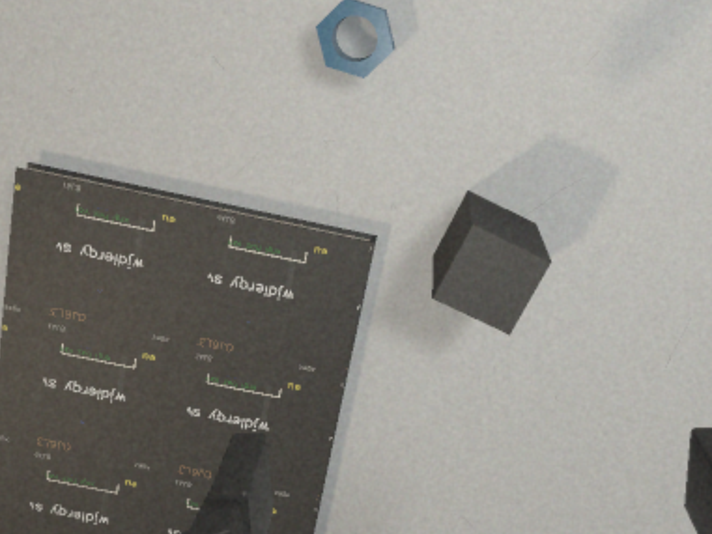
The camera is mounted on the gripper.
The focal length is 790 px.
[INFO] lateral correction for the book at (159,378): Left.
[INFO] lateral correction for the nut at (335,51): Left.
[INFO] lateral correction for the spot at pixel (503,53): Right.
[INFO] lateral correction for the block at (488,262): Right.
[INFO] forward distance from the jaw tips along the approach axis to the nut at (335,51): 5 inches.
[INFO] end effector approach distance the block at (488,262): 4 inches.
